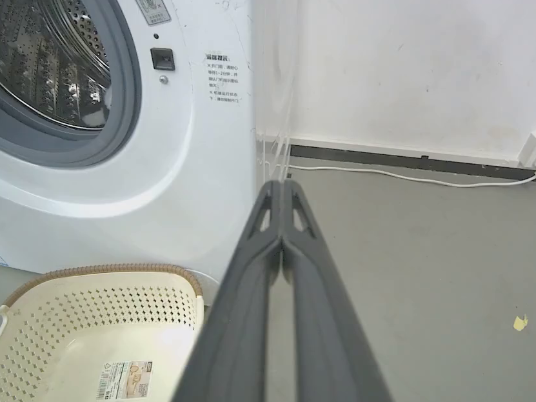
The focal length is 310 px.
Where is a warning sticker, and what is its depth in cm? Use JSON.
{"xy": [124, 375], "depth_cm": 50.8}
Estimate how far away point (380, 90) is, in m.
0.824
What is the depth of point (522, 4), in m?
0.669
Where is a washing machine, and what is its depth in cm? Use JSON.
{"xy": [122, 20], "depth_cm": 31.1}
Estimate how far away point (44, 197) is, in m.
0.496
